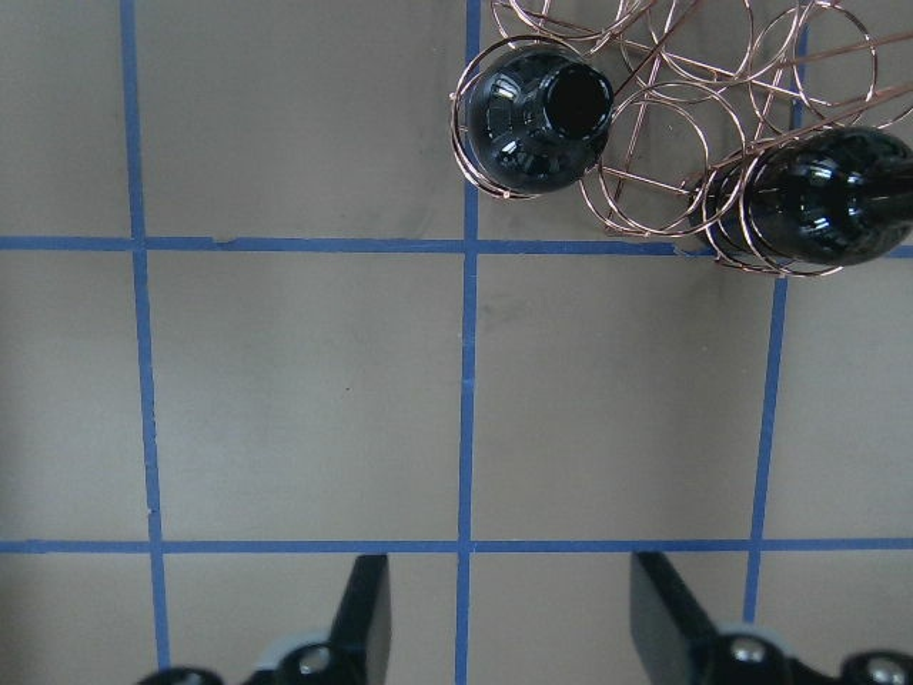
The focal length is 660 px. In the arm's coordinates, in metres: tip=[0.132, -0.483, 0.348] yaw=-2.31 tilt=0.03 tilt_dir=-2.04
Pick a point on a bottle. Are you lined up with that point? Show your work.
Bottle: at (539, 106)
Going straight down, the gripper lands at: (462, 371)
Gap right in the picture ≈ 0.023 m
Gap up in the picture ≈ 0.133 m
Picture right, in the arm's axes = (cos(yaw), sin(yaw)) = (cos(-2.31), sin(-2.31)) = (-0.674, -0.739)
Picture up, in the arm's axes = (-sin(yaw), cos(yaw)) = (0.739, -0.674)
Move = gap right × picture right + gap up × picture up = 0.023 × (-0.674, -0.739) + 0.133 × (0.739, -0.674) = (0.083, -0.107) m
Target = tip + move = (0.132, -0.483) + (0.083, -0.107) = (0.215, -0.590) m
Distance to move = √(0.083² + (-0.107)²) = 0.135 m
Lined up (within 0.02 m)? 0.135 ≥ 0.02, so no
